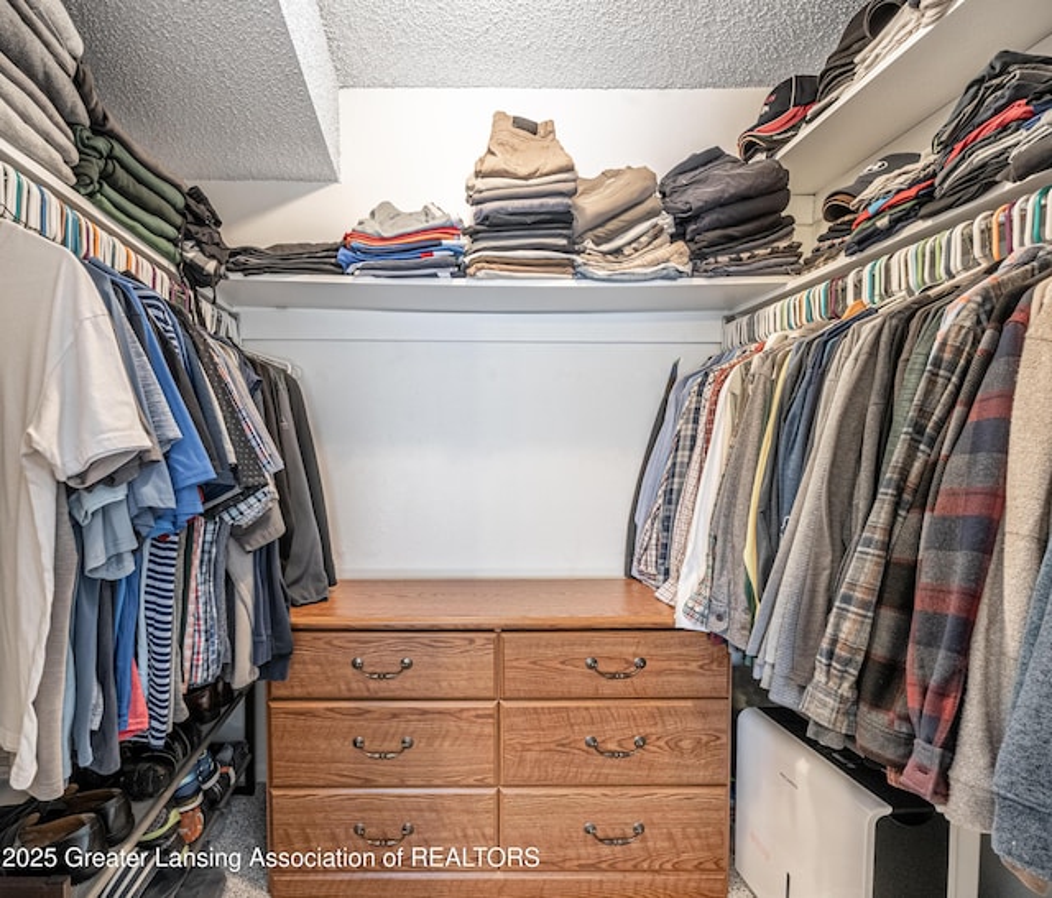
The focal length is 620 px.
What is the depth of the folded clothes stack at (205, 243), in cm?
156.0
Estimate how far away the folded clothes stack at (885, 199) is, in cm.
127.4
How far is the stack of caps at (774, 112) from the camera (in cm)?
175.1
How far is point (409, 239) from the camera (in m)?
1.724
